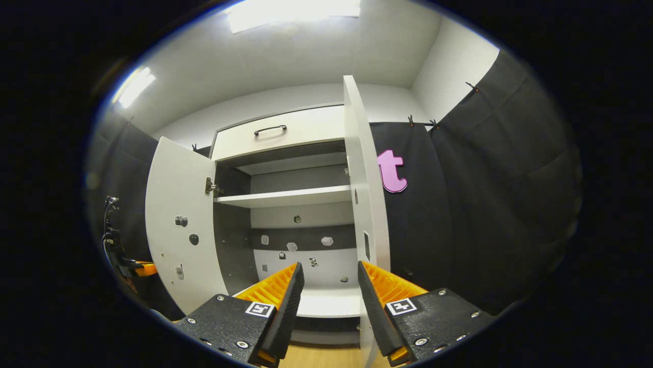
**Question:** Need depth of pixel (226, 168) from the camera. No need to be exact.
**Answer:** 59 cm

**Question:** Please report the distance between the lens and pixel (445, 252). No need to be exact.
**Answer:** 75 cm

**Question:** Length of the straight line joining pixel (316, 269) and pixel (205, 118)? No need to be exact.
**Answer:** 292 cm

**Question:** Pixel (231, 276) — depth? No need to be exact.
**Answer:** 48 cm

**Question:** how much further is pixel (264, 71) than pixel (316, 269) from the cam
No need to be exact.
**Answer:** 94 cm

**Question:** what depth is pixel (386, 257) at
No need to be exact.
**Answer:** 14 cm

**Question:** Checking: how far is pixel (205, 118) from my camera right now? No need to be exact.
**Answer:** 192 cm

**Question:** Estimate the distance that separates pixel (231, 276) and pixel (264, 71). No need to be exact.
**Answer:** 258 cm

